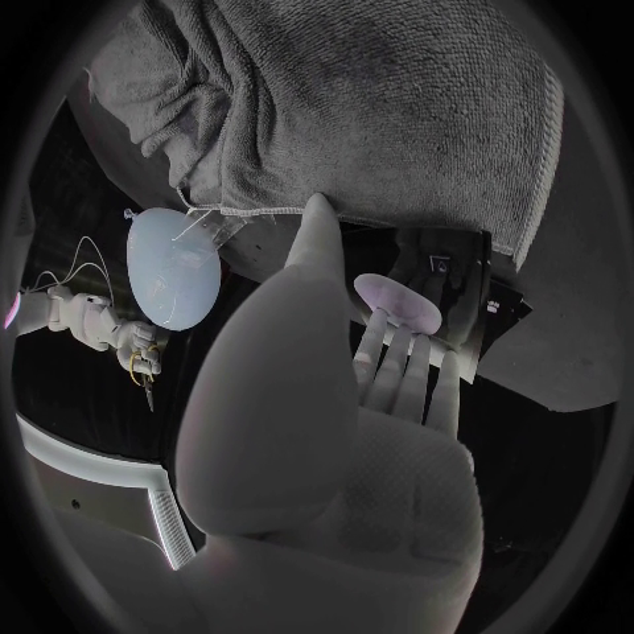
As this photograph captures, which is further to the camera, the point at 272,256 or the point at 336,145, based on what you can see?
the point at 272,256

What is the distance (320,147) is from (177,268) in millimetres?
270

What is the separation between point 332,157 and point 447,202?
5.8cm

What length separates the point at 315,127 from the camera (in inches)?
2.56

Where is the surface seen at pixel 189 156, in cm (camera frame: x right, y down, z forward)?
(-10.3, -10.2, 9.9)

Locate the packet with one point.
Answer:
(455,271)

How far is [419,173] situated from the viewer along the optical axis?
6.2cm

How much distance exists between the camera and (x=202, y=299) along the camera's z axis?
0.947 feet

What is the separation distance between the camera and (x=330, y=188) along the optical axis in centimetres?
9.3

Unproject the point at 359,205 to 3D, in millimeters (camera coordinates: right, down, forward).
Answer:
(24, -51, 94)

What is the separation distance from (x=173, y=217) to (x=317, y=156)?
297 millimetres

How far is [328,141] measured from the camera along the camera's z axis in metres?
0.07

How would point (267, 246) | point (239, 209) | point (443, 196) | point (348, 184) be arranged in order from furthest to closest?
1. point (267, 246)
2. point (239, 209)
3. point (348, 184)
4. point (443, 196)

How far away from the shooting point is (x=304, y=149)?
7.8 centimetres

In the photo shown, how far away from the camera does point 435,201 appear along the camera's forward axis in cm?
6.7

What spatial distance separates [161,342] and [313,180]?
5.220ft

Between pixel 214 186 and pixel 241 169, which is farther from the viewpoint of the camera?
pixel 214 186

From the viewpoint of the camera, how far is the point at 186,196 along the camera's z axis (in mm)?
152
